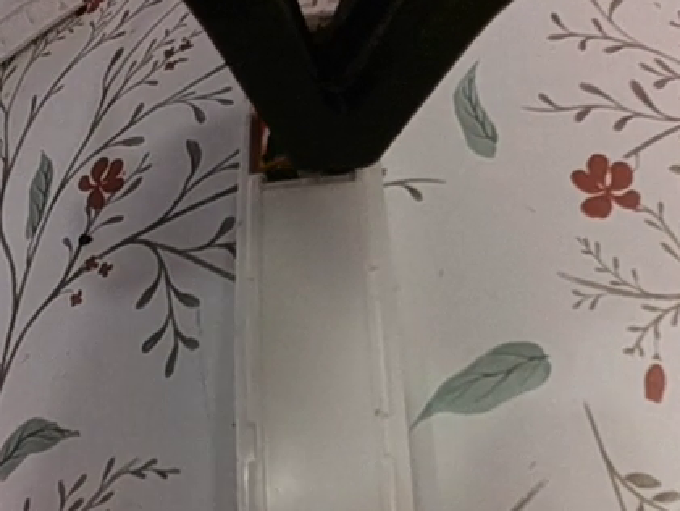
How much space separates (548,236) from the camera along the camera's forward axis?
0.120m

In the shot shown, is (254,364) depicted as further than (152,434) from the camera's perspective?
No

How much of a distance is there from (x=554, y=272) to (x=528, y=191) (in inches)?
0.83

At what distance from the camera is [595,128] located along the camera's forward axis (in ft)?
0.430

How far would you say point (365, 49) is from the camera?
0.081 metres

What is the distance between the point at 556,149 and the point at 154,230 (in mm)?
102

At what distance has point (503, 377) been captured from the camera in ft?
0.356

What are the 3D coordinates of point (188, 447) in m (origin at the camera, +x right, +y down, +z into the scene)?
(-0.033, 0.040, 0.110)

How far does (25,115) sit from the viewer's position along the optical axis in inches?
6.24

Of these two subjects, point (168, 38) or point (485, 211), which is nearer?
point (485, 211)

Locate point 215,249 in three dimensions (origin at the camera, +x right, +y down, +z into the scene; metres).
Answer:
(-0.029, -0.002, 0.129)

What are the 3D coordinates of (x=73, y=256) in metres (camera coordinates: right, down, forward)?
(-0.070, -0.001, 0.133)

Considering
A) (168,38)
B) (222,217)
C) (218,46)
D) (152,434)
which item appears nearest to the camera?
(218,46)

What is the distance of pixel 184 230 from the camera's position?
5.18 inches

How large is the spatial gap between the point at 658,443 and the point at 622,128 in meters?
0.081

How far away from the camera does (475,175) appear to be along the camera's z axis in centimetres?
12.9

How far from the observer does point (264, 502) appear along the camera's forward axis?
82mm

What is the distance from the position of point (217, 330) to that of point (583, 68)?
0.395ft

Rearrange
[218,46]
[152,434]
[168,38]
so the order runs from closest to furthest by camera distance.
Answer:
[218,46] < [152,434] < [168,38]

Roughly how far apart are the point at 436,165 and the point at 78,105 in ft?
0.363

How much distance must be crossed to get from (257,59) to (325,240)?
37mm

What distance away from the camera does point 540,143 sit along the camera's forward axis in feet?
0.429

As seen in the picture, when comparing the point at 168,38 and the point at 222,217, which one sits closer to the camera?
the point at 222,217
